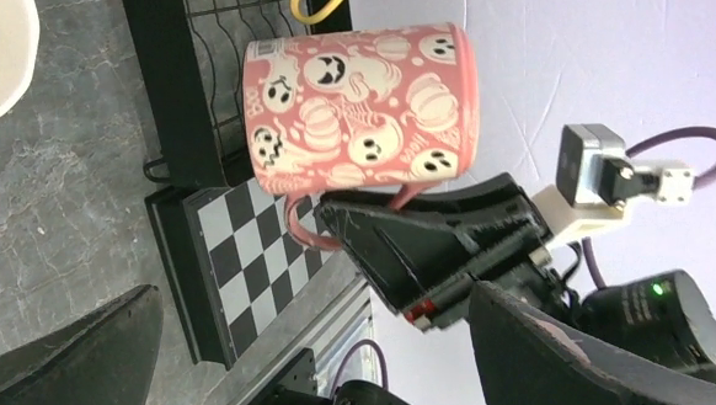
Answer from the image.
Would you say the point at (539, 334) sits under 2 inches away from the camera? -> no
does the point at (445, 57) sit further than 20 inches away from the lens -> no
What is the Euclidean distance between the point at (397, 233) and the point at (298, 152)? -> 3.2 inches
